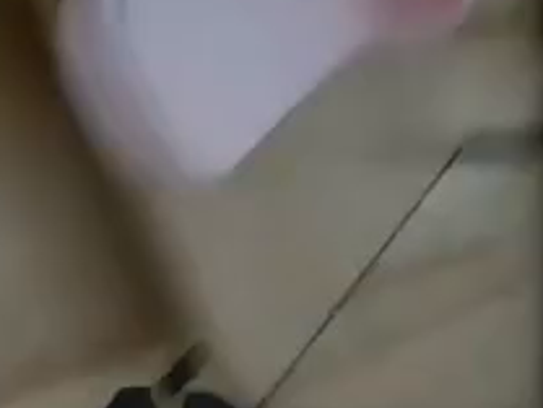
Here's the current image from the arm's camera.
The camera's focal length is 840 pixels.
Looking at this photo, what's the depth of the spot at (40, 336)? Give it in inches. Roughly 12.1in
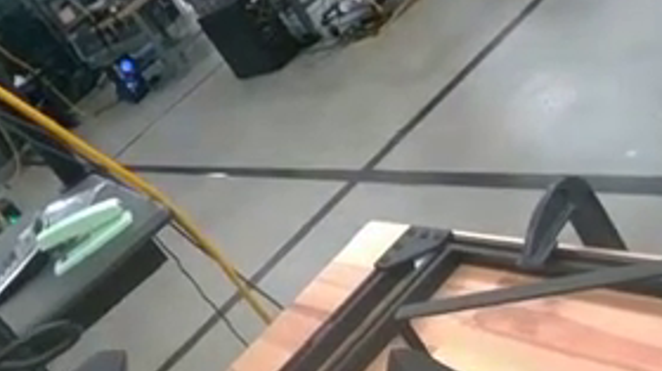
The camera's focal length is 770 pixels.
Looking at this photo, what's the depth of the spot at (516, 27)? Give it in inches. Roughly 144.2in
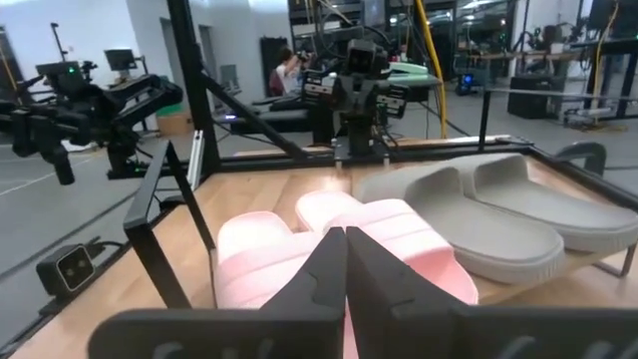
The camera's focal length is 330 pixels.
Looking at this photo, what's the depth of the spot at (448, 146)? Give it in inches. Roughly 30.6in
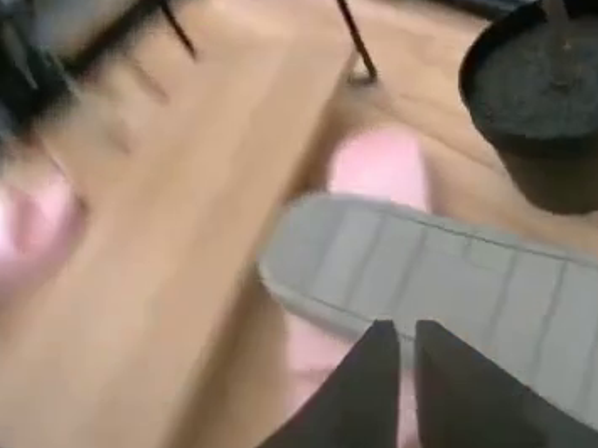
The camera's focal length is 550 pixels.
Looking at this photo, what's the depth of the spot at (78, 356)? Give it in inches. Roughly 16.6in
